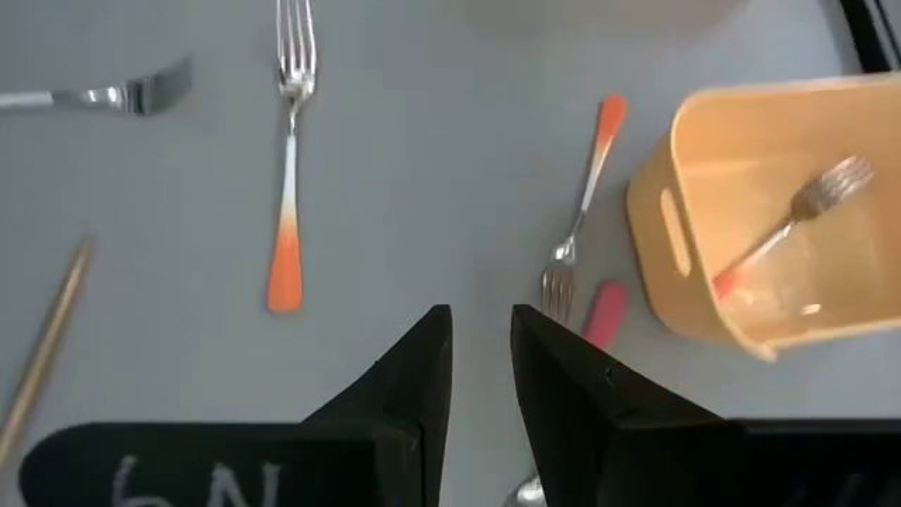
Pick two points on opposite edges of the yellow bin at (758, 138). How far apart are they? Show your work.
Real size ~ 14.5 cm
Opposite edges: (759, 88), (779, 347)
Apparent size = sqrt((779 - 759)**2 + (347 - 88)**2) = 260 px
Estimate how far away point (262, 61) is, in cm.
30.6
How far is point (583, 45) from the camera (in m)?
0.339
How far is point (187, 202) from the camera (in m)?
0.279
